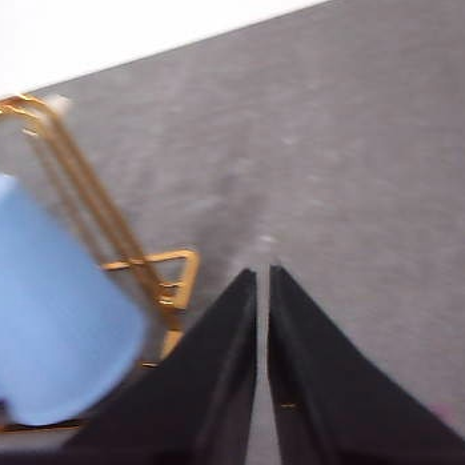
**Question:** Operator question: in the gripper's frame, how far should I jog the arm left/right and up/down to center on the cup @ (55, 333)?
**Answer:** Left by 0.10 m, down by 0.12 m.

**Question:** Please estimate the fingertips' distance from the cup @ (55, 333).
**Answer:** 0.21 m.

